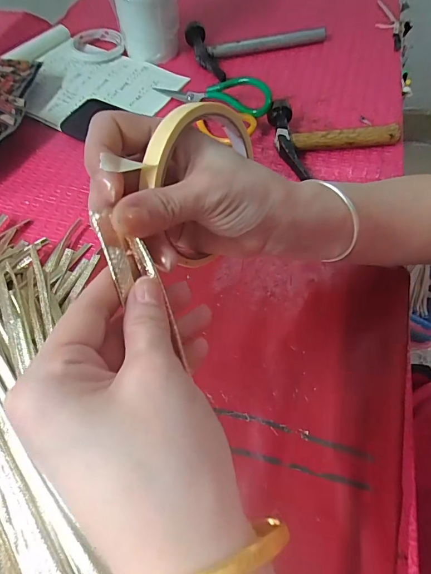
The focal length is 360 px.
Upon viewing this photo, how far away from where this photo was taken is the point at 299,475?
27.0cm

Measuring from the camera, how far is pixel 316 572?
241 mm

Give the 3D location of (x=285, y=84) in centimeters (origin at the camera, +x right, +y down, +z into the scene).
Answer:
(11.4, -32.8, 57.7)

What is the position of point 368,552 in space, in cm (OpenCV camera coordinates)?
(10.7, 18.5, 24.9)

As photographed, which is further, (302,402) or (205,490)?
(302,402)

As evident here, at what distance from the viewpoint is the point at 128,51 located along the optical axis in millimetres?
597

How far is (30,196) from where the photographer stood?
0.460 m

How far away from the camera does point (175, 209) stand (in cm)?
15.6

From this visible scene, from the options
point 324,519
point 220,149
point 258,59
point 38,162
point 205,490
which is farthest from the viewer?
point 258,59

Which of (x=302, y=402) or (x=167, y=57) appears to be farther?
(x=167, y=57)

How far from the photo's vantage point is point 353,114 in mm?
545

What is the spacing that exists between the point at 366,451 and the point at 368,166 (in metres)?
0.340

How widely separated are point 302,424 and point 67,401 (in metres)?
0.231

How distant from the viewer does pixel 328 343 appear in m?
0.320

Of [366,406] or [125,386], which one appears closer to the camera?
[125,386]

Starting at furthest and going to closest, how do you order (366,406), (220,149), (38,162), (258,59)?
(258,59)
(38,162)
(366,406)
(220,149)

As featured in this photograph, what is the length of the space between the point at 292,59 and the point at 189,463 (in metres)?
0.674

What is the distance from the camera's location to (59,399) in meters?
0.103

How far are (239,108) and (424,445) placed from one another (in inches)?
18.06

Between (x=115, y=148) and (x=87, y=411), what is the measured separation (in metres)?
0.116

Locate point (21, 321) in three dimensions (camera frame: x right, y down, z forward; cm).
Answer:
(-17.7, 3.2, 32.7)

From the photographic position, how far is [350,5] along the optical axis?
0.641 metres

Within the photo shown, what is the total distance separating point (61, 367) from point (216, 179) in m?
0.106
